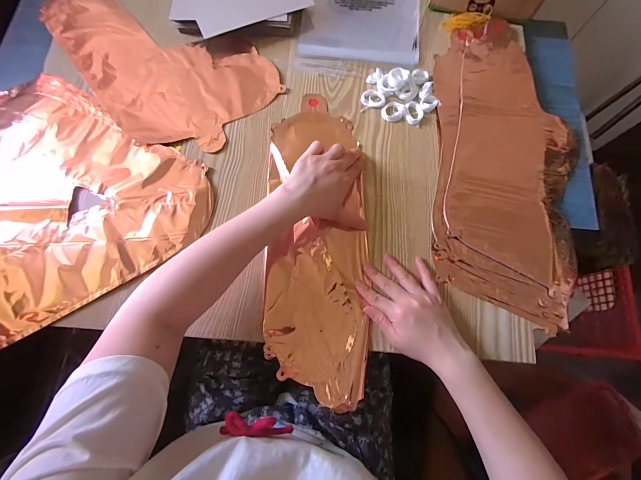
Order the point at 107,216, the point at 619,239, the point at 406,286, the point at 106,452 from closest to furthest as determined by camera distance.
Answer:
the point at 106,452
the point at 406,286
the point at 107,216
the point at 619,239

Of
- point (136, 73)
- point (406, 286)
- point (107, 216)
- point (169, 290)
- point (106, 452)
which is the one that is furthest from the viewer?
point (136, 73)

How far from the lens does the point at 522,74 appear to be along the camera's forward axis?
50.5cm

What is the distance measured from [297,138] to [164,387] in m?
0.367

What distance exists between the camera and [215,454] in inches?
10.01

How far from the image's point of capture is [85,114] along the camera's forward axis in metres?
0.492

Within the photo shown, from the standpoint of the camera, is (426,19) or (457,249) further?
(426,19)

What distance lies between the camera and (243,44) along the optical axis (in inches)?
20.96

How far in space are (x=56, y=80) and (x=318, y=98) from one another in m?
0.426

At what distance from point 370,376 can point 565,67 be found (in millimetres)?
638

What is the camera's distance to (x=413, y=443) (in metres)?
0.661

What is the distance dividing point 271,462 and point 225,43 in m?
0.599

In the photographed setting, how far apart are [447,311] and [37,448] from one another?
1.299 feet

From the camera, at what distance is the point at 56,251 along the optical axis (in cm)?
42.6

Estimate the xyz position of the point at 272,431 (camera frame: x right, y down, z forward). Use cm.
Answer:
(-4.5, 18.2, 29.6)

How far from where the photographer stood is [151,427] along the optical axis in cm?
26.2

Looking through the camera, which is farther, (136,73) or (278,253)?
(136,73)

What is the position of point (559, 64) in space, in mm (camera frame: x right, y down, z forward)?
(427, -315, 558)

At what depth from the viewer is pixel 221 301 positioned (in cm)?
41.3

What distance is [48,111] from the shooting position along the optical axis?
1.618ft

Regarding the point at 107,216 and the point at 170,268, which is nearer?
the point at 170,268

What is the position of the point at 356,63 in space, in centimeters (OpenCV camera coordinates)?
(6.1, -29.7, 52.3)

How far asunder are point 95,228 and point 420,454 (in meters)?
0.740
